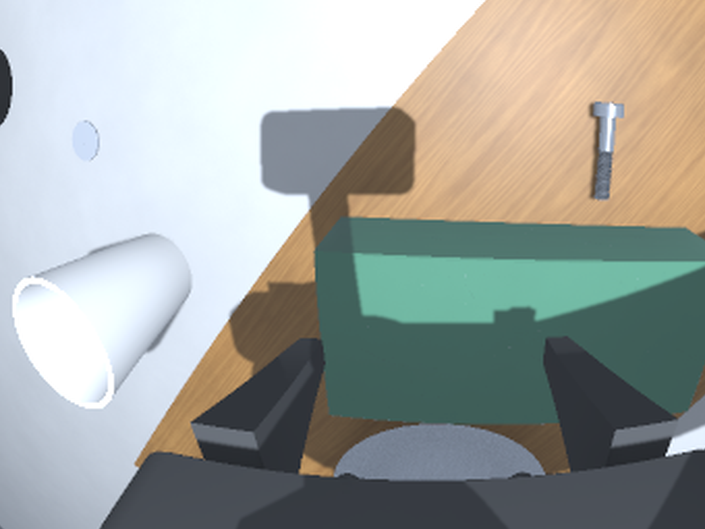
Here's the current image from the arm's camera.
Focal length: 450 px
Input: Relative to the camera, is the cup near <110, 305> farther off than the coin near <86, 140>? Reply YES or NO.
Output: NO
Input: Relative to the camera, is pixel <148, 447> farther off than the box near <494, 310>? Reply YES or NO.
Output: YES
Input: Could you estimate how far the bolt near <606, 146> is from the camera? [mm] No need to be exact. Digits only.
Output: 184
Input: How far away does pixel <683, 98> sit from the point where this was shot? [mm] No need to be exact. Digits only.
Output: 175
Input: How distant is the coin near <86, 140> from the cup near <110, 305>? [mm] No need to be exact. Digits only.
Output: 128
Input: How long would a straight line from the bolt near <606, 146> to the box near <494, 310> be? [mm] No need to be exact. Digits only.
Output: 96
